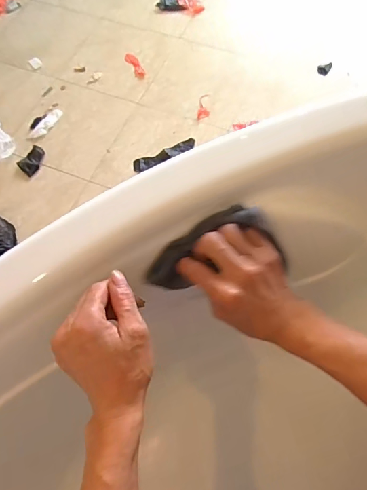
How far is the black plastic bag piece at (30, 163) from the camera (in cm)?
109.7
